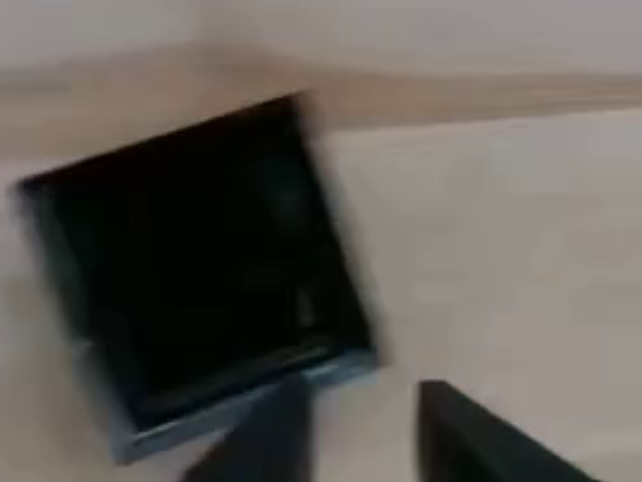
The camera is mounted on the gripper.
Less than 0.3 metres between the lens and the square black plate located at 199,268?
yes

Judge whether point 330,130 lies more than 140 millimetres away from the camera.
yes

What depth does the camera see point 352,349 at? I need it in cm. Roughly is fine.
about 18 centimetres

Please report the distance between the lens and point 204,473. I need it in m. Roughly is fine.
about 0.07 metres

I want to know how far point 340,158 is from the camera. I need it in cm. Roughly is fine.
about 19 centimetres

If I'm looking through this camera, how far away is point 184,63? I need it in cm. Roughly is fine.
about 18 centimetres

